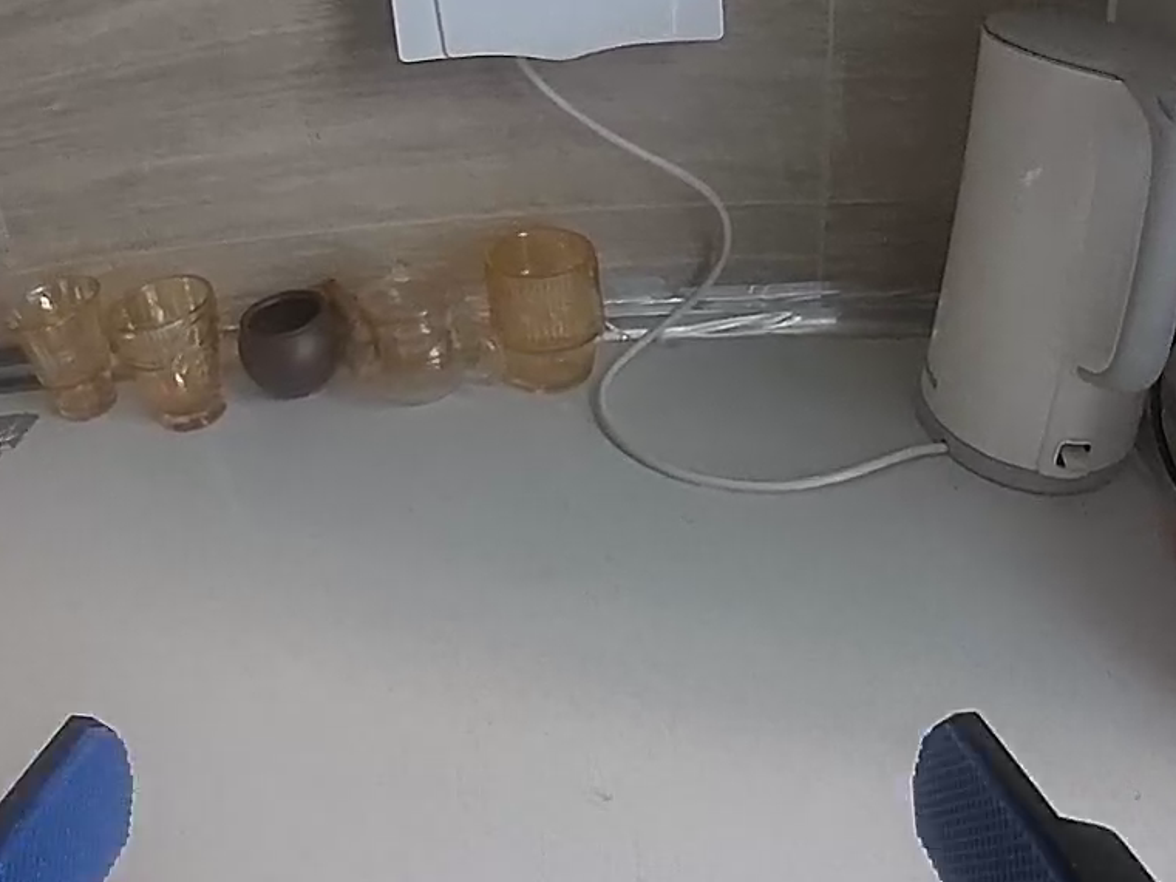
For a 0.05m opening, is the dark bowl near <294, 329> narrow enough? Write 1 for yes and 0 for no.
0
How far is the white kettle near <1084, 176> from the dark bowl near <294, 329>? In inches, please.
20.0in
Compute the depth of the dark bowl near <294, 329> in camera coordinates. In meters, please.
0.653m
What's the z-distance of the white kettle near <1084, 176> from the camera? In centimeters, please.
39.1cm
